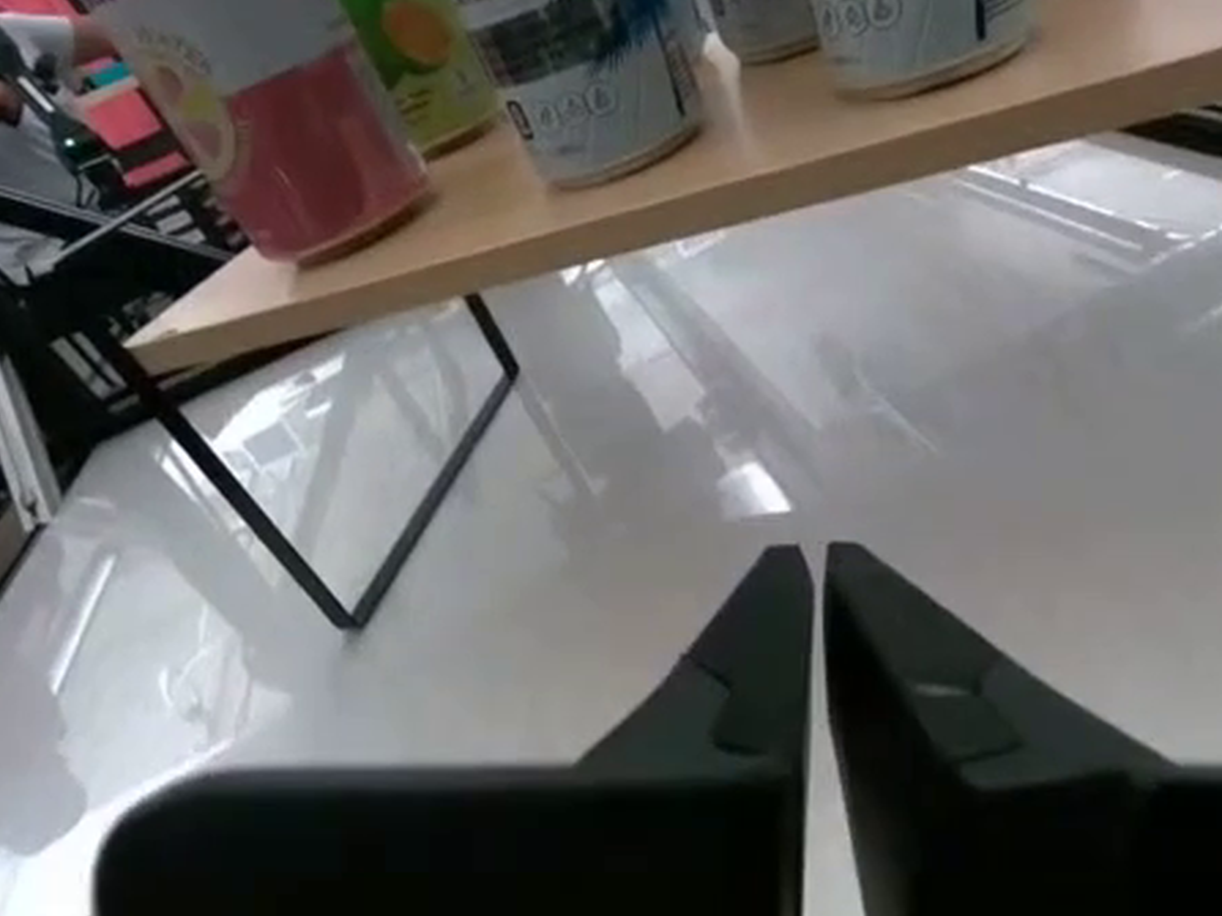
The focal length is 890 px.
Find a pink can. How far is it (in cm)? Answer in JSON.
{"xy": [228, 25], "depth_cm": 25.2}
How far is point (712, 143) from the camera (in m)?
0.253
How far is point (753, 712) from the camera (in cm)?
6.4
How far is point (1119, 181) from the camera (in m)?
0.461
